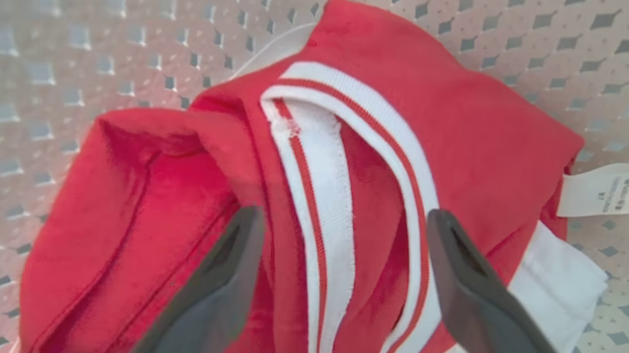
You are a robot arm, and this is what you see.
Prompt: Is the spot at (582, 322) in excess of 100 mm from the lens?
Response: yes

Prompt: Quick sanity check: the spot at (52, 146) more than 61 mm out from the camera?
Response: yes

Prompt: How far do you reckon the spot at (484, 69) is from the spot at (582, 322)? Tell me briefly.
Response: My estimate is 120 mm.

